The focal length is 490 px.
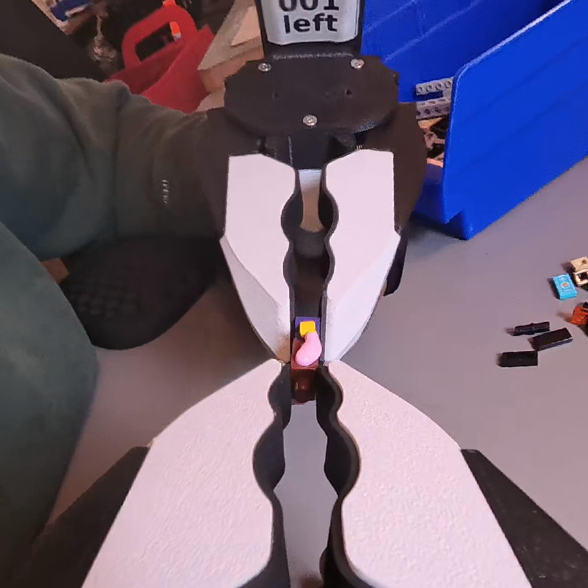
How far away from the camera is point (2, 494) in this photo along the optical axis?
252mm

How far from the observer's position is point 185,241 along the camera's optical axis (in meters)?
0.432

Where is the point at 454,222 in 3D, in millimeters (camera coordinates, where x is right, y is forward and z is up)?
(101, 319, 39)

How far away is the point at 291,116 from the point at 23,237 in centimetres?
28.8

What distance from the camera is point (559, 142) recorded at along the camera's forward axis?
32.0 centimetres

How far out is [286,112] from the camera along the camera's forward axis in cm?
22.1

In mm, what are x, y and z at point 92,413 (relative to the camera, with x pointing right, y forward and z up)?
(-139, 330, -86)

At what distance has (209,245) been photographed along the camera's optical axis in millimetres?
419

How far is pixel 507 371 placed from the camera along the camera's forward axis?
0.764ft

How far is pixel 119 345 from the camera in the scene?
0.374m

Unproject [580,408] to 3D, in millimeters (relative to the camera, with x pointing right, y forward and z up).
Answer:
(125, 204, -52)

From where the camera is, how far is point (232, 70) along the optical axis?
79.9 centimetres

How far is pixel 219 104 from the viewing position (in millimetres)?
764
